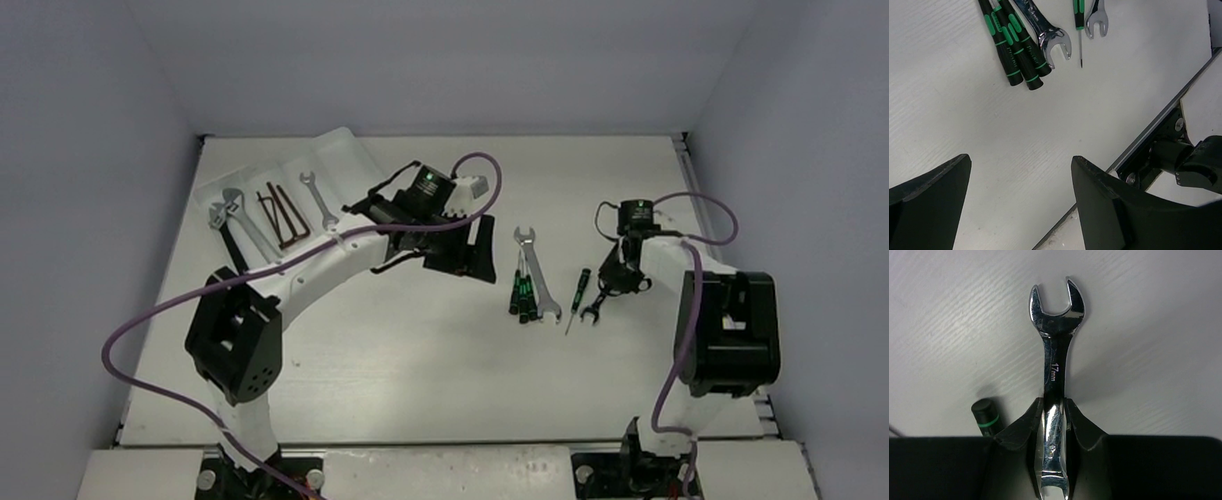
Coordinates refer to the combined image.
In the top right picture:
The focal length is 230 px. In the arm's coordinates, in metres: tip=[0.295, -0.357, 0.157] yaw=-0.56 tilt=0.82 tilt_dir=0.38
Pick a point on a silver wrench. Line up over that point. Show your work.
Silver wrench: at (1044, 29)
Where the gripper would land: (960, 123)
Error right in the image ≈ 0.100 m
Error up in the image ≈ 0.105 m
Image right, in the arm's axes = (cos(yaw), sin(yaw)) = (cos(-0.56), sin(-0.56)) = (0.847, -0.531)
Image up, in the arm's axes = (-sin(yaw), cos(yaw)) = (0.531, 0.847)
Move = error right × image right + error up × image up = 0.100 × (0.847, -0.531) + 0.105 × (0.531, 0.847) = (0.140, 0.036) m
Target = tip + move = (0.295, -0.357) + (0.140, 0.036) = (0.435, -0.321) m
Distance to move = √(0.140² + 0.036²) = 0.145 m
Already lined up (within 0.02 m)? 0.145 ≥ 0.02, so no
